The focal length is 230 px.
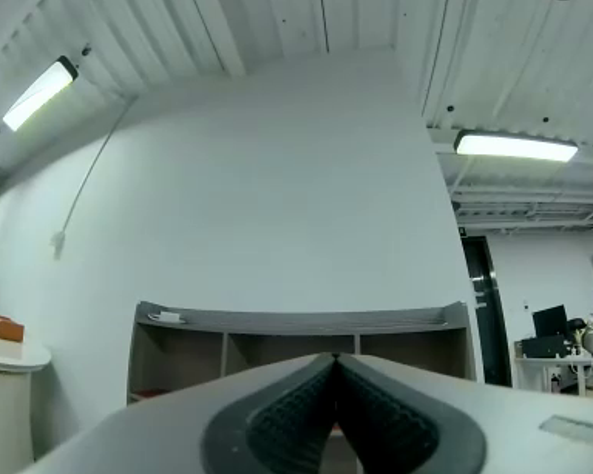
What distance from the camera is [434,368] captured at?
18.78 inches

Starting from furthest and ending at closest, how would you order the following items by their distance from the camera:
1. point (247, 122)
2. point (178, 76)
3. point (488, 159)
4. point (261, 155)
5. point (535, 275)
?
point (535, 275) → point (488, 159) → point (178, 76) → point (247, 122) → point (261, 155)

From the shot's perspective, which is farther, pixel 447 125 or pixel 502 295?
pixel 502 295

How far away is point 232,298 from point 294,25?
1.518 metres

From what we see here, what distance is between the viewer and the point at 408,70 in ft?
4.183

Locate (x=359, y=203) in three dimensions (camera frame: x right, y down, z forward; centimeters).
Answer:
(20.1, -11.2, 73.1)

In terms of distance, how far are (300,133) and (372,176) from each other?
0.376 metres

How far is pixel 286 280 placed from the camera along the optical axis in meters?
0.672

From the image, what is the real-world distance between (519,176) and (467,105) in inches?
54.06

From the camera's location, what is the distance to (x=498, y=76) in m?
1.107

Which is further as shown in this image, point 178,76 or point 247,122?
point 178,76

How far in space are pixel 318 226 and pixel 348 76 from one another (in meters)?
0.919

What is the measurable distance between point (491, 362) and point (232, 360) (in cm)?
360.4

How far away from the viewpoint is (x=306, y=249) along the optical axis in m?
0.700

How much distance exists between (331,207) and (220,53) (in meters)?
1.180

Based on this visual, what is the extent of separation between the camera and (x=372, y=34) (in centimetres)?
110.9

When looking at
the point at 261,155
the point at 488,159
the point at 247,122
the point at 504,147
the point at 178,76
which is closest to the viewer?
the point at 261,155

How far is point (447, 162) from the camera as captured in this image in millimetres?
1963

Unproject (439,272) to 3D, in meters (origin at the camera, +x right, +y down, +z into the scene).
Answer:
(0.403, 0.102, 0.580)

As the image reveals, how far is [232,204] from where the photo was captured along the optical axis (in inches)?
32.90

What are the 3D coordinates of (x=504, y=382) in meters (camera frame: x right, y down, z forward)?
(2.754, 2.021, 2.092)

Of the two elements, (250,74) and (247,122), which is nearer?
(247,122)

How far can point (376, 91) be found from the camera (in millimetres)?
980
